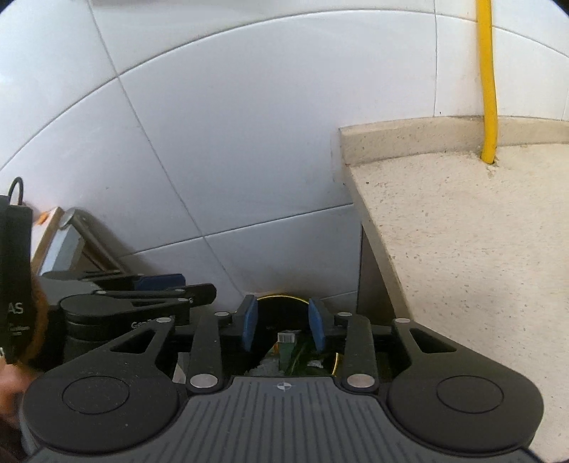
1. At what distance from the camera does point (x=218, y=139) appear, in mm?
About 259 millimeters from the camera.
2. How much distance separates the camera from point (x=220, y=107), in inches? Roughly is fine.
The depth is 9 inches.
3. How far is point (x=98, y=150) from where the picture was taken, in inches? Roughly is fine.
Roughly 9 inches.
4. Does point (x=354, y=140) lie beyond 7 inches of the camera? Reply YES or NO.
YES
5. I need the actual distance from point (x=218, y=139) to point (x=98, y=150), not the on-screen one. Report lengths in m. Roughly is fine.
Roughly 0.15 meters.
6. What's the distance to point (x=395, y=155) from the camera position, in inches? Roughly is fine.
About 11 inches from the camera.
